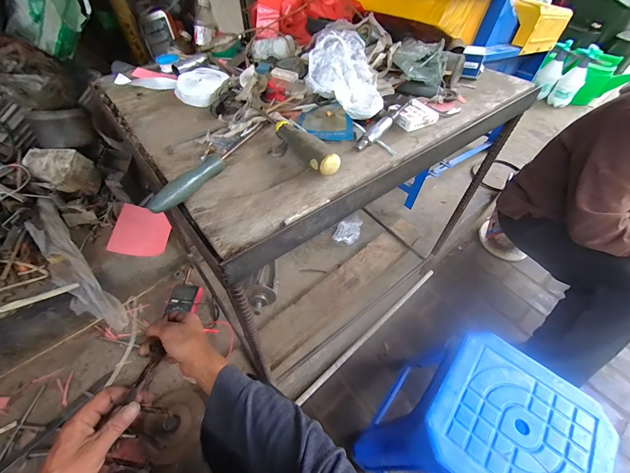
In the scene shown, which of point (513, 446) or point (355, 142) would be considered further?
point (513, 446)

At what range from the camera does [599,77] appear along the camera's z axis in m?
1.795

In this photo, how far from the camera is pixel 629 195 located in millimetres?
692

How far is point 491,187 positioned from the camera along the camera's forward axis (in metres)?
1.294

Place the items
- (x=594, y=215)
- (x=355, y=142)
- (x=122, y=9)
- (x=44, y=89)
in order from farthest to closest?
(x=122, y=9) > (x=44, y=89) > (x=594, y=215) > (x=355, y=142)

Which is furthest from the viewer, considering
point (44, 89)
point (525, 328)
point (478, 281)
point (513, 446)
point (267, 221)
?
point (478, 281)

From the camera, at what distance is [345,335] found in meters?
0.863

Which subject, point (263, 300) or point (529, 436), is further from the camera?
point (263, 300)

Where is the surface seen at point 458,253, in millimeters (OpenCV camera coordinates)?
(667, 80, 1312)

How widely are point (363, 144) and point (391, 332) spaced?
0.847 meters

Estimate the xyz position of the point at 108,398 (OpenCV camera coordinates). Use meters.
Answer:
(-0.295, 0.232, 0.405)

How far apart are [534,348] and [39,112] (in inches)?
64.92

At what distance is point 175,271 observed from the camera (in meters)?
0.977

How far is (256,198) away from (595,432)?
2.254 feet

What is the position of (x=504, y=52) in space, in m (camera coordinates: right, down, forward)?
(0.580, -0.562, 0.866)

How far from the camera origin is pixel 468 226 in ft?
4.305

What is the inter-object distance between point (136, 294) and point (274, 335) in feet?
1.638

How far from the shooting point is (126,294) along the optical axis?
0.905 meters

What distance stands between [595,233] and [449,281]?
0.516 meters

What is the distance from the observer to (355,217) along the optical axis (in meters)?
1.097

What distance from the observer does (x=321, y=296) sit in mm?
850

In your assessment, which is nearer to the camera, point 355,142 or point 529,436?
point 355,142

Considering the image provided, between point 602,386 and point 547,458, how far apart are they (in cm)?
81.0
